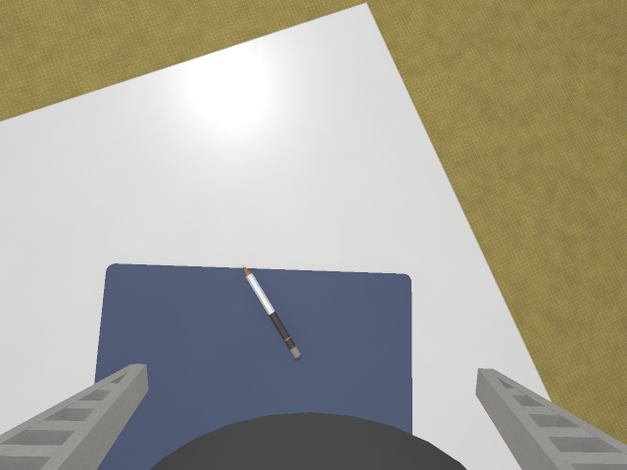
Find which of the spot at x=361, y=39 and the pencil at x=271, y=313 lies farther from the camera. The spot at x=361, y=39.
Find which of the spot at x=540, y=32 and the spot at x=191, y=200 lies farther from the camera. The spot at x=540, y=32.
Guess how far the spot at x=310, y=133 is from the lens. 43.4 cm.
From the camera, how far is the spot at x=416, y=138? 44.4 cm.
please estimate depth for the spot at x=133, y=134 41.7 cm.
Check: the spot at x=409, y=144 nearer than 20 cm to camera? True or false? False.
